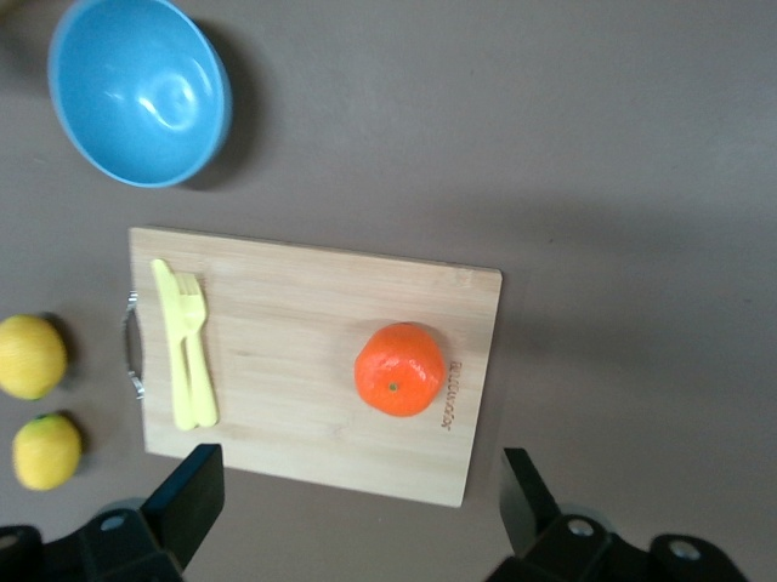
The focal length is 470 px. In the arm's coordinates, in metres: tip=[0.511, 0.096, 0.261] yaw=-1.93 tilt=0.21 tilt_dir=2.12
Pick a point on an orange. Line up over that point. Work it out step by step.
Orange: pixel (401, 364)
Where the gripper would land: (416, 296)
Offset right in the picture ≈ -0.008 m
Offset up in the picture ≈ -0.040 m
Picture right, in the arm's axes = (cos(yaw), sin(yaw)) = (cos(-1.93), sin(-1.93)) = (-0.352, -0.936)
Picture up, in the arm's axes = (-sin(yaw), cos(yaw)) = (0.936, -0.352)
Move = offset right × picture right + offset up × picture up = -0.008 × (-0.352, -0.936) + (-0.040) × (0.936, -0.352) = (-0.035, 0.022) m
Goal = tip + move = (0.511, 0.096) + (-0.035, 0.022) = (0.476, 0.118) m
Distance to move = √((-0.035)² + 0.022²) = 0.041 m
Lined up before the move (within 0.02 m)? 0.041 ≥ 0.02, so no
